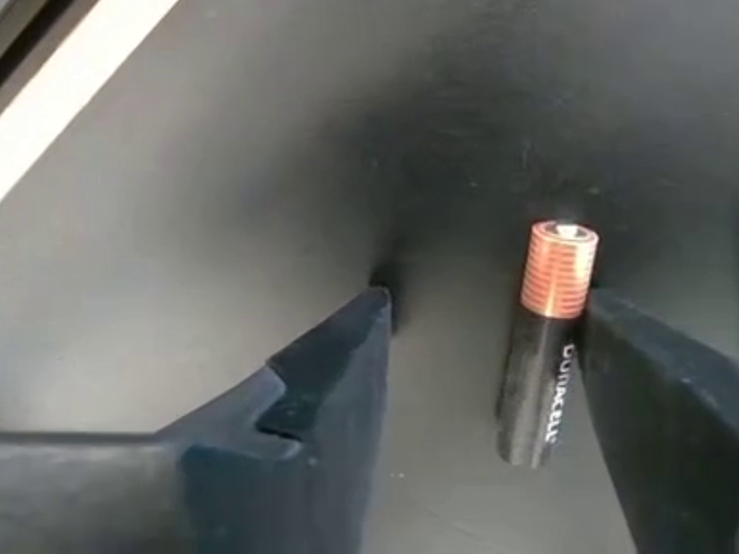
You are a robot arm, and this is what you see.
How far across, left or right, is the copper-topped battery near column 549, row 342 from the jaws? Don't use digits.
One centimetre to the right
Estimate how far from the lens the copper-topped battery near column 549, row 342 is. Don't use digits.
Ten centimetres
